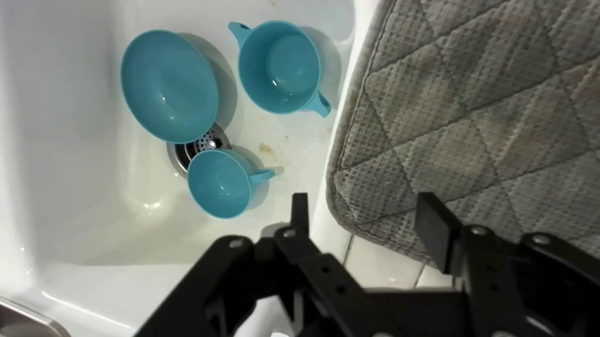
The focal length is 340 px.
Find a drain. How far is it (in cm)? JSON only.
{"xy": [182, 152], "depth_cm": 51.8}
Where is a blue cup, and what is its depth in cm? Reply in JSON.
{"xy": [278, 61], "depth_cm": 41.2}
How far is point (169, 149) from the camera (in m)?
0.53
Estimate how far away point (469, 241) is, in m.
0.12
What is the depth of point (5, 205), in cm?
41.9
